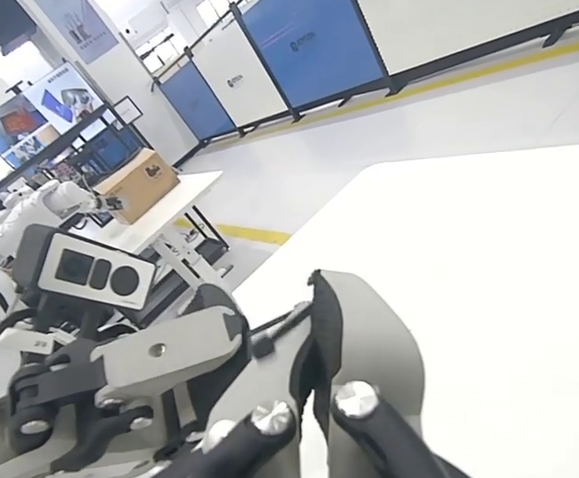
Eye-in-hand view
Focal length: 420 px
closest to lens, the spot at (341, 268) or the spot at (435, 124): The spot at (341, 268)
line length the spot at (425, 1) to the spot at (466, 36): 1 ft
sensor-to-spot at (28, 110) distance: 15 ft
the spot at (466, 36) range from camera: 9 ft
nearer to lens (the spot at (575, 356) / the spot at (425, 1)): The spot at (575, 356)
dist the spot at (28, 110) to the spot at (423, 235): 16 ft
